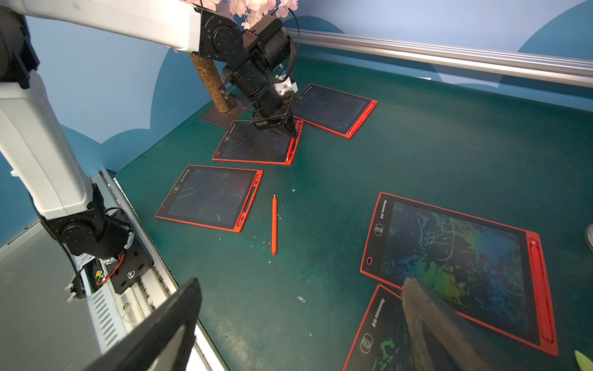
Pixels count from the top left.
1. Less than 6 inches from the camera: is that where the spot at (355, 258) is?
No.
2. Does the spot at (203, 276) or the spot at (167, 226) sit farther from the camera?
The spot at (167, 226).
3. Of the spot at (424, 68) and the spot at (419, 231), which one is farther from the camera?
The spot at (424, 68).
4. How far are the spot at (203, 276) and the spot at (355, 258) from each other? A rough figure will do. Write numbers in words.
Eleven inches.
